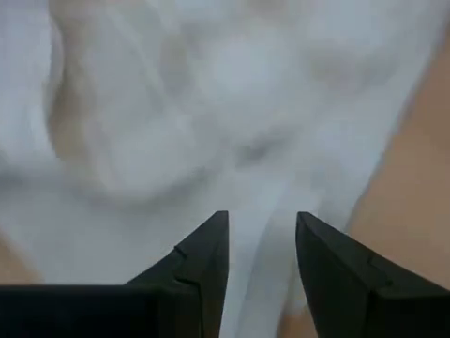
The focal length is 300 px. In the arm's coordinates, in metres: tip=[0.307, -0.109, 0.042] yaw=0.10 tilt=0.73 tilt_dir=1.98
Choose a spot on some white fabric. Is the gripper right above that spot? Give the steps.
White fabric: pixel (232, 99)
Where the gripper would land: (283, 237)
Error right in the image ~ -0.024 m
Error up in the image ~ 0.078 m
Image right, in the arm's axes = (cos(yaw), sin(yaw)) = (cos(0.10), sin(0.10)) = (0.995, 0.100)
Image up, in the arm's axes = (-sin(yaw), cos(yaw)) = (-0.100, 0.995)
Move = error right * image right + error up * image up = -0.024 * (0.995, 0.100) + 0.078 * (-0.100, 0.995) = (-0.032, 0.075) m
New position = tip + move = (0.307, -0.109) + (-0.032, 0.075) = (0.275, -0.034) m
Length of the move = sqrt((-0.032)**2 + 0.075**2) = 0.082 m
Lined up (within 0.02 m)? 0.082 >= 0.02, so no
